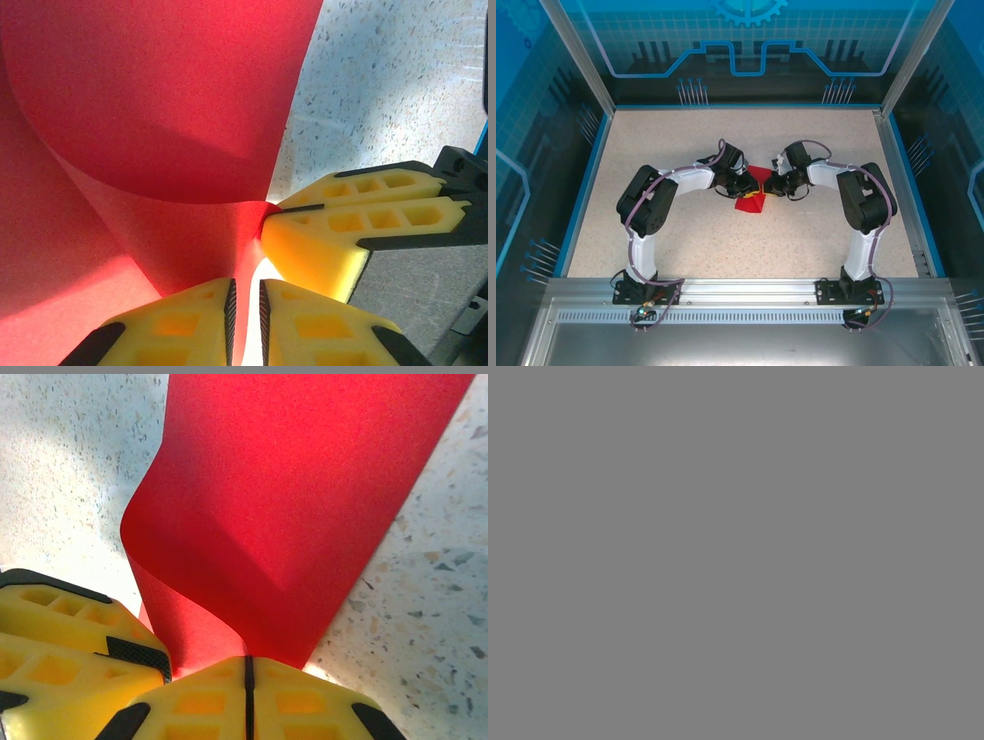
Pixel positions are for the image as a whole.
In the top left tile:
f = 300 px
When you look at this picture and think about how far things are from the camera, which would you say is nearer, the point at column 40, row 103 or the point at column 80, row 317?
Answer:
point at column 40, row 103
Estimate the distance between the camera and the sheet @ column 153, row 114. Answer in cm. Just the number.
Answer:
8.4
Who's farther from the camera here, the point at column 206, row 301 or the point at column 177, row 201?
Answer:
point at column 177, row 201
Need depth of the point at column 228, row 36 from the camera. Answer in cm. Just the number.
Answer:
9.2
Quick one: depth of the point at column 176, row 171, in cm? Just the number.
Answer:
9.6
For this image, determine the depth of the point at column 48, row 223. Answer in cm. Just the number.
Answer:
7.7
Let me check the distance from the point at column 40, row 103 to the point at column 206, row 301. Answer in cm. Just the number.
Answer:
6.0
